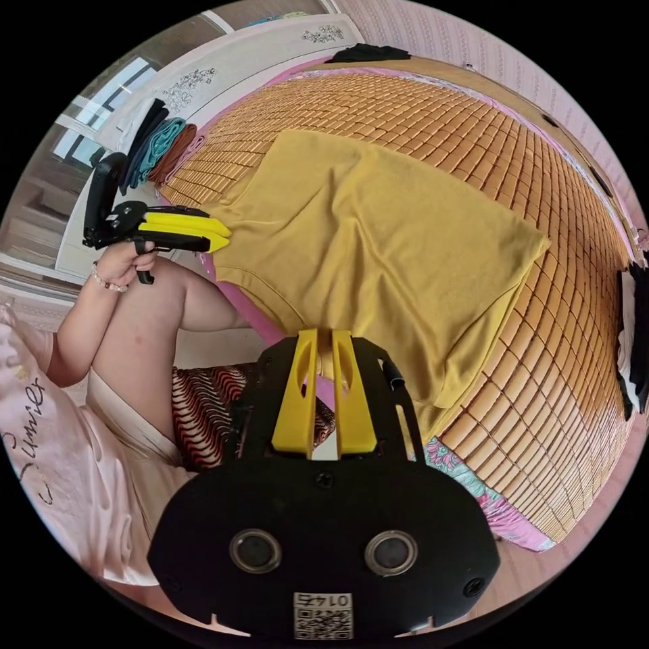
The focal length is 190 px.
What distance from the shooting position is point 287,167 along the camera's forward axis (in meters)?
0.24

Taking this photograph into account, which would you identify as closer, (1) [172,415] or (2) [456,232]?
(2) [456,232]

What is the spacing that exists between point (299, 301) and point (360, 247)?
0.286 feet

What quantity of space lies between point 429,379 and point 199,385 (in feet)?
1.31

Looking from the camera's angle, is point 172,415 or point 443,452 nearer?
point 443,452

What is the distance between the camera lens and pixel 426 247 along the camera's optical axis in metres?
0.18

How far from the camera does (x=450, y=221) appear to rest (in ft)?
0.56

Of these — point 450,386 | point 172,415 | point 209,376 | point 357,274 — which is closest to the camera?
point 450,386

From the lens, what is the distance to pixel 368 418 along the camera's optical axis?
0.220ft

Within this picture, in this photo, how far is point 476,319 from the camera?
0.15m

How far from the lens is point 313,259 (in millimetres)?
204

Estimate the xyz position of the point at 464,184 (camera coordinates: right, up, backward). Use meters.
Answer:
(0.187, 0.200, -0.168)

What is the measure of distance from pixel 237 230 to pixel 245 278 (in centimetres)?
8.4

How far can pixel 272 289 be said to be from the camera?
0.21 meters

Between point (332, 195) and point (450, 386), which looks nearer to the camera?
point (450, 386)

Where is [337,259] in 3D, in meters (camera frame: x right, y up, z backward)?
(0.011, 0.079, -0.195)

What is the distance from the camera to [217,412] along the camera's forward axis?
0.31 metres

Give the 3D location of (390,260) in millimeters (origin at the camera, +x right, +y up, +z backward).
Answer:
(66, 75, -183)

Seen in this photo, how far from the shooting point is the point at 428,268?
0.17 m

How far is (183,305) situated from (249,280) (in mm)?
215

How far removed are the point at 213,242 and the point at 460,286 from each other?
30.1 centimetres

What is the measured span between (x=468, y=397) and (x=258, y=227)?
0.32 metres

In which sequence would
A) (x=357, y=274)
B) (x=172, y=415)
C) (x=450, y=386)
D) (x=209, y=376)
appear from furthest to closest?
1. (x=209, y=376)
2. (x=172, y=415)
3. (x=357, y=274)
4. (x=450, y=386)
